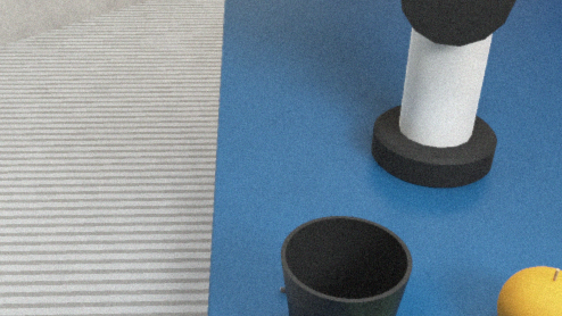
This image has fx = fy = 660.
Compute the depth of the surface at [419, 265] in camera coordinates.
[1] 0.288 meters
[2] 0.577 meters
2
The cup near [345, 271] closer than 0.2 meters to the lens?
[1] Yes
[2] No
2
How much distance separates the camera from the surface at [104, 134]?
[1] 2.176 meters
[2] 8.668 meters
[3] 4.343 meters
1
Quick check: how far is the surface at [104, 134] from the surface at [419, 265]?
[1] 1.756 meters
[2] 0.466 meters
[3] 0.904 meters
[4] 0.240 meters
1
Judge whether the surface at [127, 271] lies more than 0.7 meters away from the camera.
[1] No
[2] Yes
2
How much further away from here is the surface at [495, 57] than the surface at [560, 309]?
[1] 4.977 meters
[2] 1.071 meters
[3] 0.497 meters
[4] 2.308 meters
3
